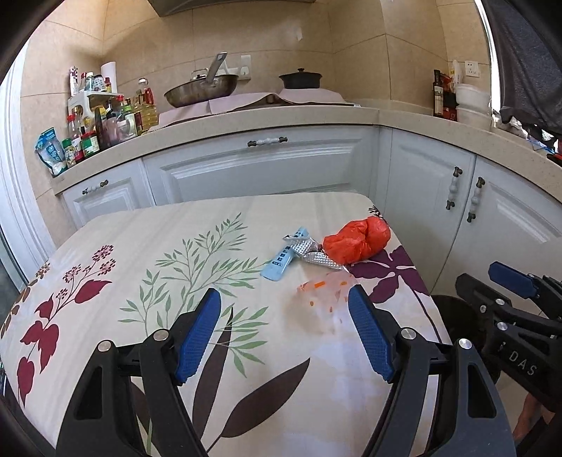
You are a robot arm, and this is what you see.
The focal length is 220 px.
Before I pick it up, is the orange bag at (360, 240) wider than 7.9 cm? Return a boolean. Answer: false
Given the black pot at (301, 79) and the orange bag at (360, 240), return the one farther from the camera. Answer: the black pot
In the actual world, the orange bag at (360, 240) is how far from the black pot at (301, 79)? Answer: approximately 83.1 cm
